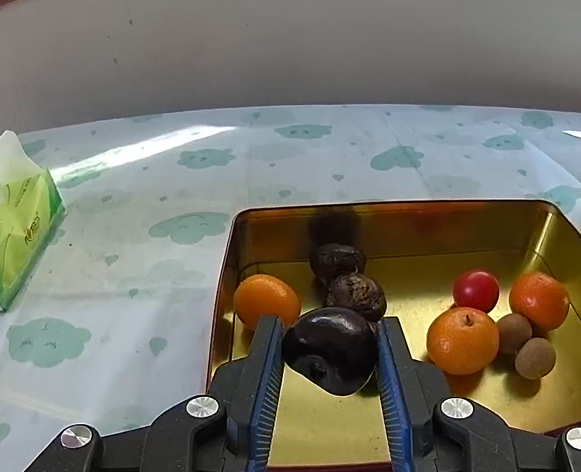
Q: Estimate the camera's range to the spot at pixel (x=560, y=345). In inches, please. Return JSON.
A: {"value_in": 9}
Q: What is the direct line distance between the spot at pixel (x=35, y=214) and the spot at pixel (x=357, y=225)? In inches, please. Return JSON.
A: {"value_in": 10}
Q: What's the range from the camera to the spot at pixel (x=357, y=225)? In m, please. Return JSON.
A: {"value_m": 0.29}
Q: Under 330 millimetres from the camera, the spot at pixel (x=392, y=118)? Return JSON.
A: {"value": false}
